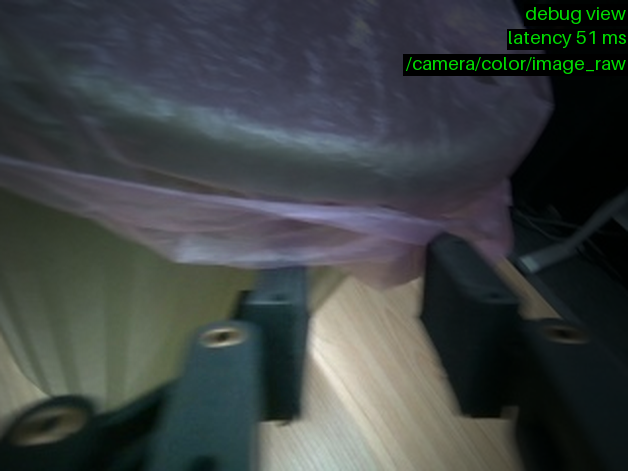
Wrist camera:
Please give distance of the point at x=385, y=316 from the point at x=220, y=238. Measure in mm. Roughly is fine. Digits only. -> 253
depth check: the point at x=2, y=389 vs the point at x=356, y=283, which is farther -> point at x=356, y=283
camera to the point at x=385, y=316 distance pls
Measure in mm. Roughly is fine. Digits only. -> 322
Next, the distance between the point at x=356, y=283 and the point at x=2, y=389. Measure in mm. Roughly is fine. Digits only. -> 223
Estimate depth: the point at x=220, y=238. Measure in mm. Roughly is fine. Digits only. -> 88
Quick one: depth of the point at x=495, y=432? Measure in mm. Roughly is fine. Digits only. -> 287
